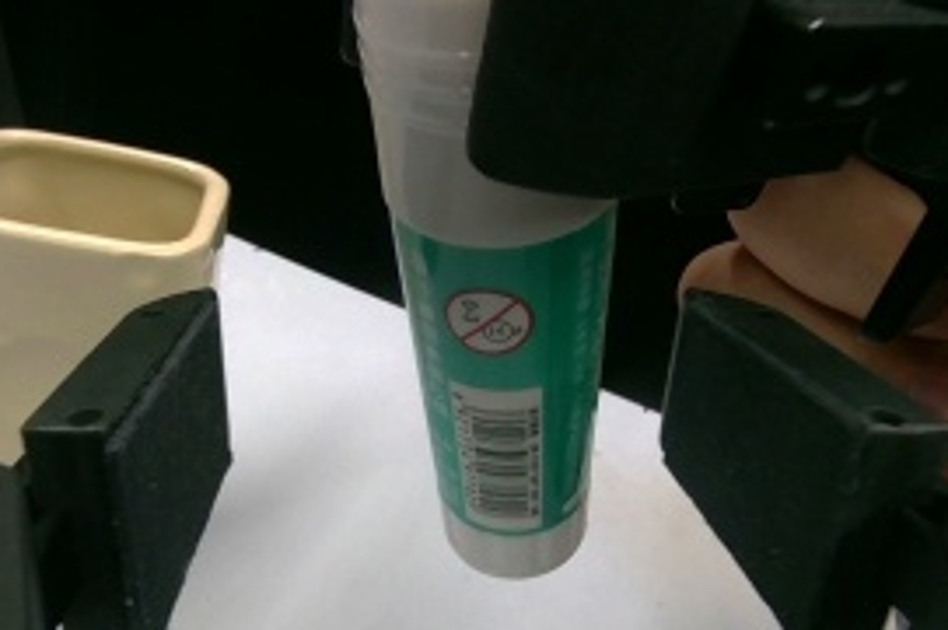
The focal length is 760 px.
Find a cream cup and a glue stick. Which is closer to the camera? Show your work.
Cream cup: at (47, 281), depth ≈ 19.9 cm
Glue stick: at (508, 379), depth ≈ 9.5 cm
Comparison: 9.5 < 19.9
Closer: glue stick
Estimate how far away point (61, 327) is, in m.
0.206
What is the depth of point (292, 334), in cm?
39.8
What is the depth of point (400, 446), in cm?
33.3
